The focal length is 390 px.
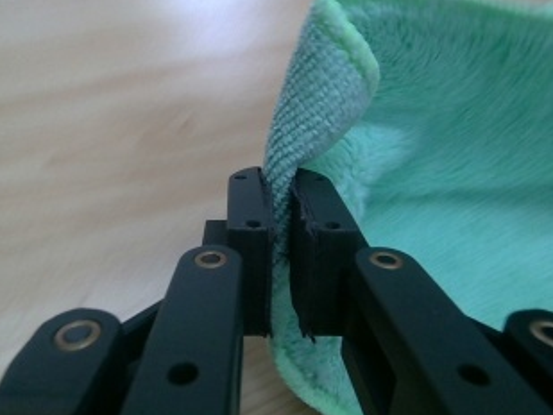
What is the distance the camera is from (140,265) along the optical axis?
0.460ft

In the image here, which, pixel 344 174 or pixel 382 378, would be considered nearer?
pixel 382 378

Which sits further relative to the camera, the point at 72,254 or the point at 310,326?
the point at 72,254

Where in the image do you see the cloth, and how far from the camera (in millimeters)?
(444,161), 166 millimeters

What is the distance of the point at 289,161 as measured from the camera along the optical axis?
0.11 meters

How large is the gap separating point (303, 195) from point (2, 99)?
0.15 metres

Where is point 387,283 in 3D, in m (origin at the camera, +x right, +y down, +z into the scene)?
(0.020, 0.013, 0.070)

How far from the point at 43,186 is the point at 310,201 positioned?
0.12 meters

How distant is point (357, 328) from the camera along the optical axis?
0.08m

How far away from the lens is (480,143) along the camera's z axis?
16.5 cm

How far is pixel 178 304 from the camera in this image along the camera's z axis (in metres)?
0.06

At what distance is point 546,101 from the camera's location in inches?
6.23

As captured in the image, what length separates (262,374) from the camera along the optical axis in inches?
5.05

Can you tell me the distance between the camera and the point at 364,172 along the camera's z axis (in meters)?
0.15

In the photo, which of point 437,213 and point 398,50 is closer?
point 398,50

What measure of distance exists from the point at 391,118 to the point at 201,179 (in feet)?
0.26

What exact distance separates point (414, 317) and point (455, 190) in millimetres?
120

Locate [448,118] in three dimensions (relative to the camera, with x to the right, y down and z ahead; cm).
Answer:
(6.8, -3.5, 15.9)
